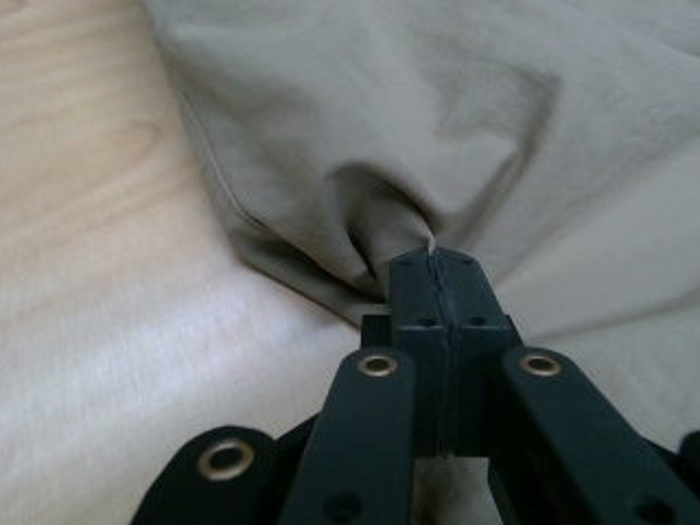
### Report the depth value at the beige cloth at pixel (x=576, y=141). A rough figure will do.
From where the picture was taken, the beige cloth at pixel (x=576, y=141) is about 127 millimetres away.

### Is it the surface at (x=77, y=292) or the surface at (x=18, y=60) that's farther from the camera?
Comparing how far the surface at (x=77, y=292) and the surface at (x=18, y=60) are from the camera, the farther is the surface at (x=18, y=60).

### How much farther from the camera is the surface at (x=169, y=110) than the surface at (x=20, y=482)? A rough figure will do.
The range offset of the surface at (x=169, y=110) beyond the surface at (x=20, y=482) is 44 millimetres.

